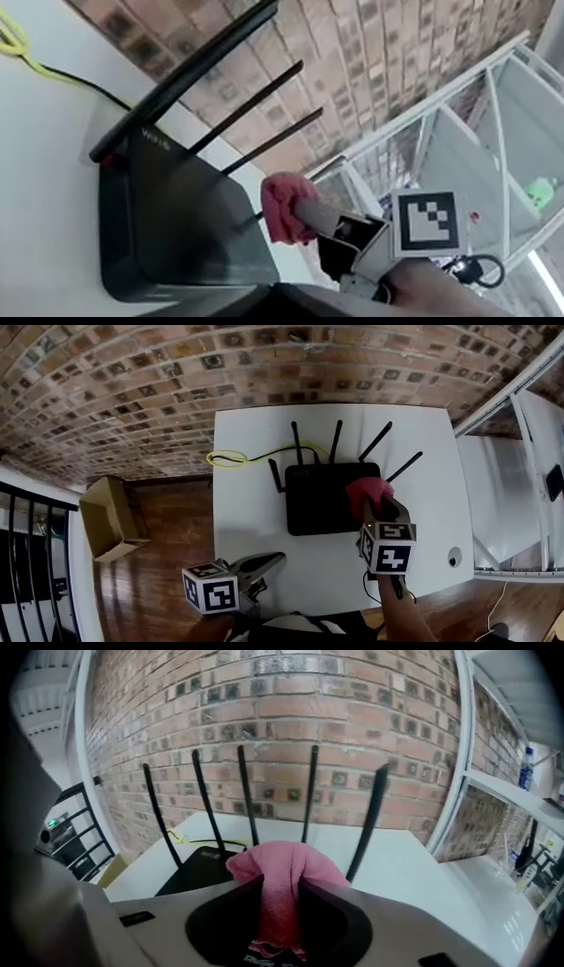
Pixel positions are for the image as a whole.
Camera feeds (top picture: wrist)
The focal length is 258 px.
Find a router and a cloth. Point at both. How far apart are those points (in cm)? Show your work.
Router: pixel (168, 226), depth ≈ 20.9 cm
Cloth: pixel (279, 204), depth ≈ 31.1 cm
Gap across the image ≈ 9.7 cm
Depth gap = 31.1 − 20.9 = 10.2 cm
Total distance = √(gap across the image² + depth gap²) = √(9.7² + 10.2²) = 14.1 cm
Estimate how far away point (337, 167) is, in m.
0.947
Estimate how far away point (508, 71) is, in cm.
92.1
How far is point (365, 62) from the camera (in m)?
0.670
